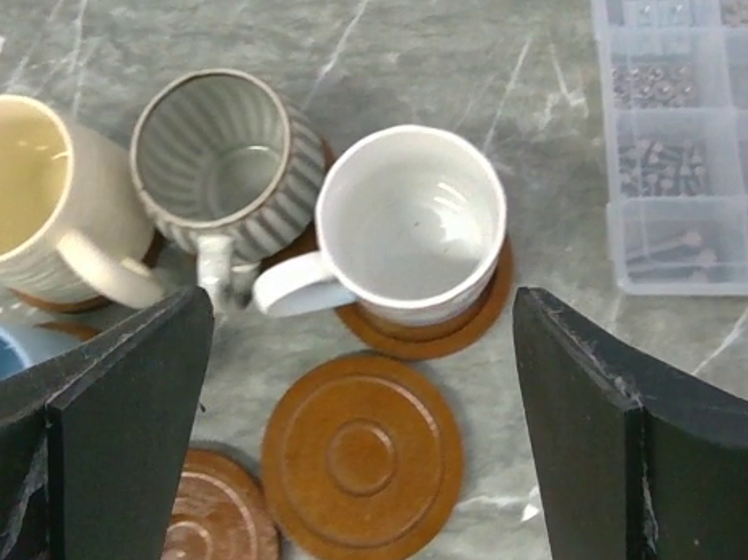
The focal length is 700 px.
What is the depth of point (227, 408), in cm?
39.8
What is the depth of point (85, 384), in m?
0.091
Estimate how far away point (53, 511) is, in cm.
8.1
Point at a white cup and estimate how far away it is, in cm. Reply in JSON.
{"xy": [23, 202], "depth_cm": 41.0}
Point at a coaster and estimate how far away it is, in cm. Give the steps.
Position in the image: (363, 458)
Endpoints: (262, 462), (463, 462)
Size in the image = 463 - 262 = 201 px
Physical size ≈ 10.8 cm
Distance = focal length · physical size / size in the image = 700 · 10.8 / 201 = 37.6 cm
